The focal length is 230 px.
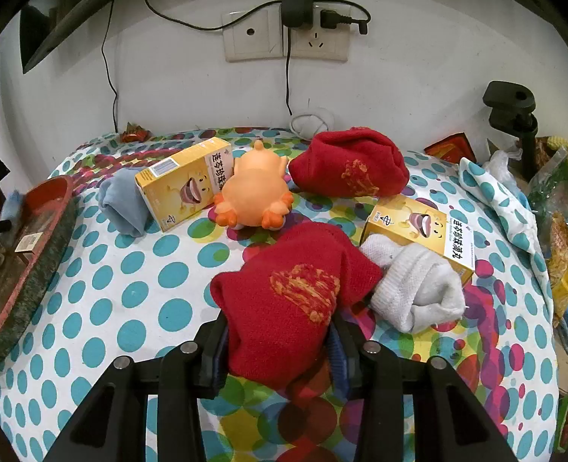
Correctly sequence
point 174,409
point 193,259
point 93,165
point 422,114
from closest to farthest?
point 174,409 → point 193,259 → point 422,114 → point 93,165

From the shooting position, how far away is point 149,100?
0.325 meters

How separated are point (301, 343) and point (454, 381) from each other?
59 mm

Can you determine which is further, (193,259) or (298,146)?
(298,146)

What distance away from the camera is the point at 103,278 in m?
0.152

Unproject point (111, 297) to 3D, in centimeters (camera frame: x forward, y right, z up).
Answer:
(13.9, -13.4, -4.9)

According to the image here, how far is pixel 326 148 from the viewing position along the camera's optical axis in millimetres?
168

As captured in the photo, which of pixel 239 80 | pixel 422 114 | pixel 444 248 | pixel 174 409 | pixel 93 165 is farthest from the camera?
pixel 93 165

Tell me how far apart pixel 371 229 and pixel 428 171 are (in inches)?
7.23

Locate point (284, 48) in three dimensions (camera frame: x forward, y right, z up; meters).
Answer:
(0.239, 0.002, 0.242)

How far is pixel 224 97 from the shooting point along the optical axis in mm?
311

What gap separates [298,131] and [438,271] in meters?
0.250

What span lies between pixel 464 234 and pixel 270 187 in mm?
150

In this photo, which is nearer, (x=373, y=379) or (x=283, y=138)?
(x=373, y=379)

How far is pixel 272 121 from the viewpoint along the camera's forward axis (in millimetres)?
329

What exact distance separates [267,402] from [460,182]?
1.009 ft

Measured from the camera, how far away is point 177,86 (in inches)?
11.94

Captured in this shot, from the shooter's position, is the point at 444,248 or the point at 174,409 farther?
the point at 444,248

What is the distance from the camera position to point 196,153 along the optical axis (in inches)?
7.21

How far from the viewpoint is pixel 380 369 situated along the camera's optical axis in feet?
0.202

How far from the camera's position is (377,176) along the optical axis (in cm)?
14.8

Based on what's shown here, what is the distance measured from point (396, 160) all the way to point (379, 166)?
0.013m

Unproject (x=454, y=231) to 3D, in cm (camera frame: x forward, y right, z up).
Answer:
(14.0, 12.6, 0.2)
